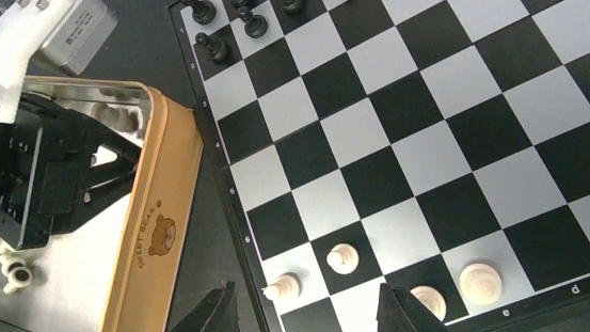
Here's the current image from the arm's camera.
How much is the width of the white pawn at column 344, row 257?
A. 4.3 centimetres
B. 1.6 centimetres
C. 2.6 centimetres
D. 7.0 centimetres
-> B. 1.6 centimetres
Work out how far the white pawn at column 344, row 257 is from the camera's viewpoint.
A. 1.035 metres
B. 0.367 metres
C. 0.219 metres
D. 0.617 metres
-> C. 0.219 metres
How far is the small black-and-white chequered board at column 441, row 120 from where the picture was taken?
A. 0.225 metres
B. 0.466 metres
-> A. 0.225 metres
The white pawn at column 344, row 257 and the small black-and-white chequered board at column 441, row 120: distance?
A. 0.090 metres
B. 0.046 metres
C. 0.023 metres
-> A. 0.090 metres
